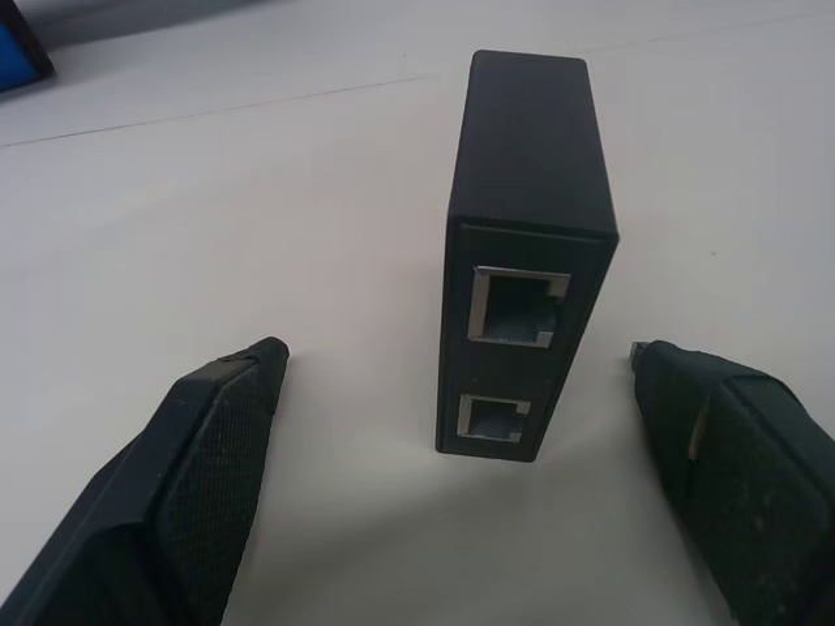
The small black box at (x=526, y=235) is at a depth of 6.0 centimeters.
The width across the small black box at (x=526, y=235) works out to 2.0 centimeters.
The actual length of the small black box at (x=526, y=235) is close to 7.1 centimeters.
